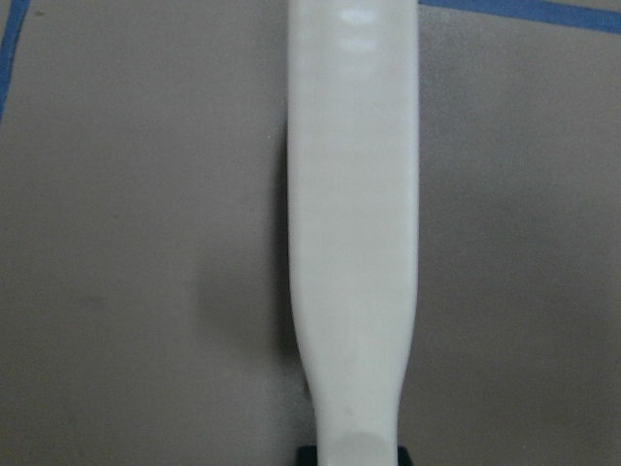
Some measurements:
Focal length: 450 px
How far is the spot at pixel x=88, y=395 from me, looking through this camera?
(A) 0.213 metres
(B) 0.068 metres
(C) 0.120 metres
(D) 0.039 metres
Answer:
A
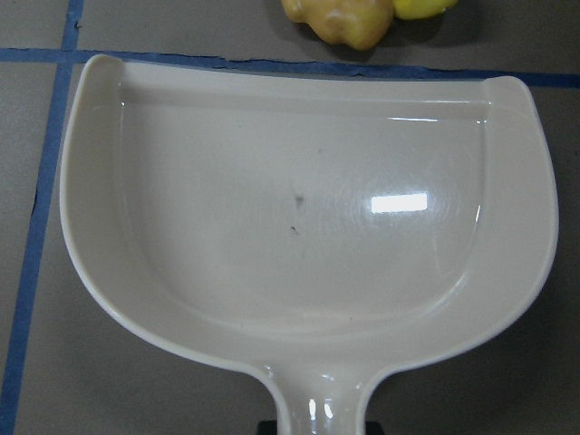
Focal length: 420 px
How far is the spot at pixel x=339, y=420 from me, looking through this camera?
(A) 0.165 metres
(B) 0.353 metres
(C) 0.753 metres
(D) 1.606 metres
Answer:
A
